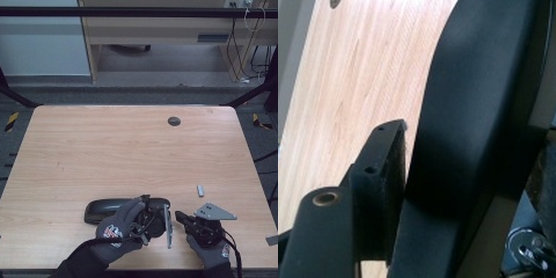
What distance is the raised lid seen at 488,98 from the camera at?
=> Its depth is about 2.7 inches.
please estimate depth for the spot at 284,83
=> About 57.5 inches from the camera.
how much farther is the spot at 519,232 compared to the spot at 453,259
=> About 3.1 inches further away.
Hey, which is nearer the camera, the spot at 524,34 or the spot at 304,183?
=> Looks like the spot at 524,34.
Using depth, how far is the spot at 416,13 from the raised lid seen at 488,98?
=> Around 8.8 inches.
